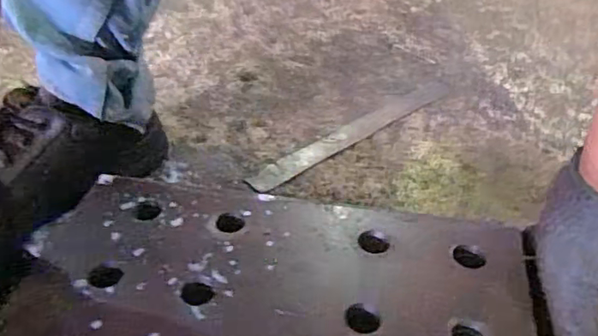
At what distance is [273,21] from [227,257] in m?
0.518

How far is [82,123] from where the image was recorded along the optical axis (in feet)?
1.704

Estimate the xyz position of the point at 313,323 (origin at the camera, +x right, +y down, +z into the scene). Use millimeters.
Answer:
(10, 109, 395)

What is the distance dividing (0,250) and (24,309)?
0.060 metres

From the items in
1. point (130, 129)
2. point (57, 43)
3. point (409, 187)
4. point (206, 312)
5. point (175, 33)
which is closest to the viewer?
point (206, 312)

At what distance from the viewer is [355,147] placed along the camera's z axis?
0.655 metres

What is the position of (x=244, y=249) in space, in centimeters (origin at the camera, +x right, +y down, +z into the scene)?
(-4.3, 6.5, 44.8)

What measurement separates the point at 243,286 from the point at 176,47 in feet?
1.532

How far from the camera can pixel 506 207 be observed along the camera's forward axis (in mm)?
596

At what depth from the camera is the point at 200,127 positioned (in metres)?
0.667

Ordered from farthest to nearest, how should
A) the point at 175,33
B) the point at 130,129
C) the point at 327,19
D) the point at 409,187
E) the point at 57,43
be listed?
the point at 327,19 > the point at 175,33 > the point at 409,187 > the point at 130,129 > the point at 57,43

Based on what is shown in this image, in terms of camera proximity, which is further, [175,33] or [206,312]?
[175,33]

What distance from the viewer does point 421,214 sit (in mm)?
577

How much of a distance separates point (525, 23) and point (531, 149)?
1.066 feet

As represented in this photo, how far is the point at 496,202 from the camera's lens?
59.6cm

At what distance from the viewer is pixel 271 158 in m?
0.628

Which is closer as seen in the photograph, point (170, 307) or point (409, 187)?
point (170, 307)

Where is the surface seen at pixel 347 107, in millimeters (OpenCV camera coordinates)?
(60, -75, 696)

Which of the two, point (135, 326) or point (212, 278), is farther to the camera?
point (212, 278)

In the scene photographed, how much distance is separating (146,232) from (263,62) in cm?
36.1

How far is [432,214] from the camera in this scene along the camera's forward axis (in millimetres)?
580

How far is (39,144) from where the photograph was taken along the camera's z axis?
1.619 feet

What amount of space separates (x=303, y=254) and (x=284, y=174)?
17.8 centimetres
